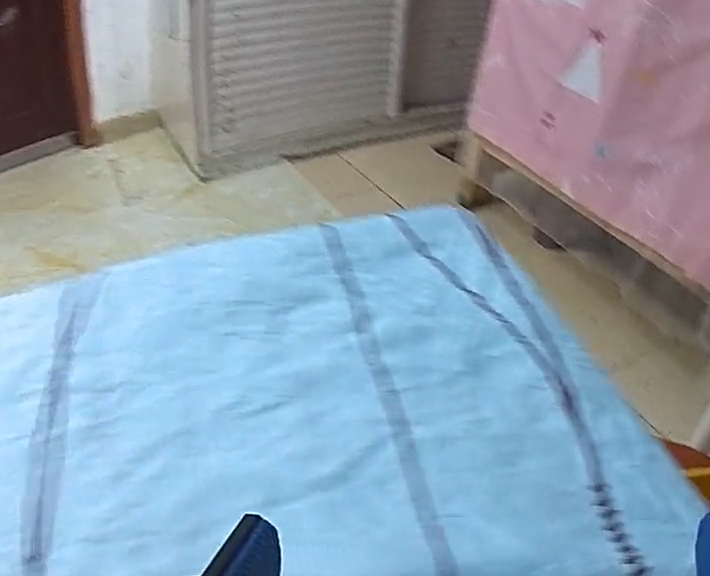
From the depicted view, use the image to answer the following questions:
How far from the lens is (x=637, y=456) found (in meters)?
0.254

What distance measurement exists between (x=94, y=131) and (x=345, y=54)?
106.2cm

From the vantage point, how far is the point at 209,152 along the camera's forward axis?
78.38 inches

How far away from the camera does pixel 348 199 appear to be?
1.925m

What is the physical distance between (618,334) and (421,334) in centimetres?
128.0

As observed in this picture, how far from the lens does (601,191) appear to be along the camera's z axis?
55.16 inches

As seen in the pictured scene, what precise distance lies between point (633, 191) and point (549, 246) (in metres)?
0.426

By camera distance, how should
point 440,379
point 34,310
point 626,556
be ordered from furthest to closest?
point 34,310 > point 440,379 > point 626,556

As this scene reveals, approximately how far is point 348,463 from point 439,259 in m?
0.156

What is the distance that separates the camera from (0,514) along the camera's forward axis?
8.96 inches

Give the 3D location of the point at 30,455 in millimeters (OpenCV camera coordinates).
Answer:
(-157, 72, 254)

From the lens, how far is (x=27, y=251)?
173.5 cm

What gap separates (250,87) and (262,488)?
1.862 m

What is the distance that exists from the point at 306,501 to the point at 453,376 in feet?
0.324

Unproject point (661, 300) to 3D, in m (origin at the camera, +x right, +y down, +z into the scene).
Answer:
(0.741, 0.019, 1.359)

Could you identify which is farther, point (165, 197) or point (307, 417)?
point (165, 197)

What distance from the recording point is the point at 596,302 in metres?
1.535

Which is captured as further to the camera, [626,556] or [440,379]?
[440,379]

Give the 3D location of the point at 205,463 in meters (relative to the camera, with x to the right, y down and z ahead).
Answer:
(-0.067, 0.074, 0.254)

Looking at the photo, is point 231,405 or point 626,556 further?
point 231,405

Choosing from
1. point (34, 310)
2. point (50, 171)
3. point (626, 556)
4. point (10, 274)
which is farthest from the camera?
point (50, 171)

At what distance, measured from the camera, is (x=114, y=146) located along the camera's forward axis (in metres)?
2.285

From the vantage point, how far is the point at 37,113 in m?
2.151
